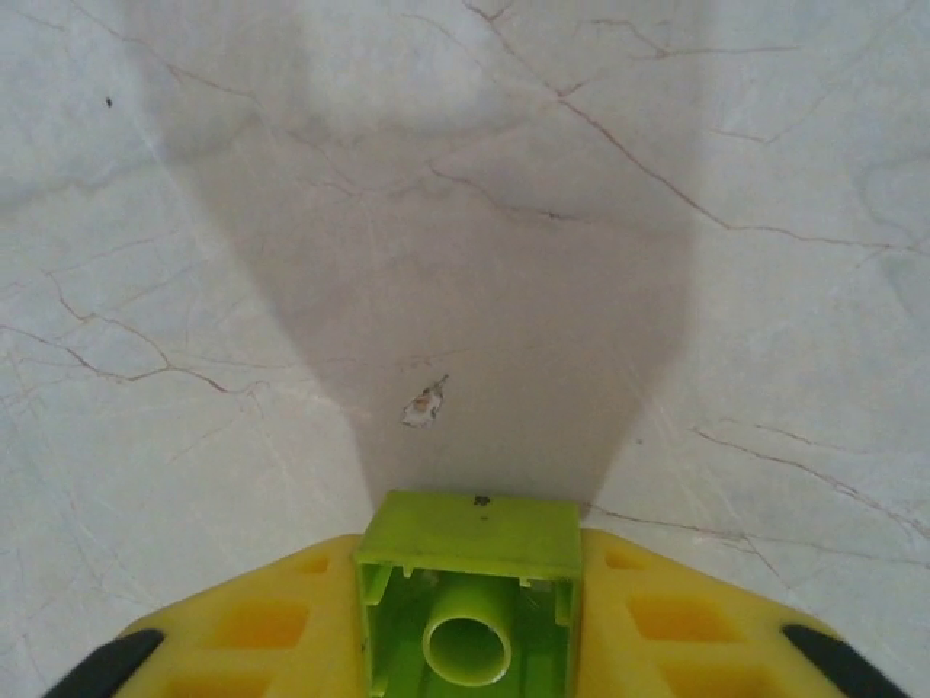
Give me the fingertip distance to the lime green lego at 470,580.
Around 1.0 cm to the lime green lego at 470,580.
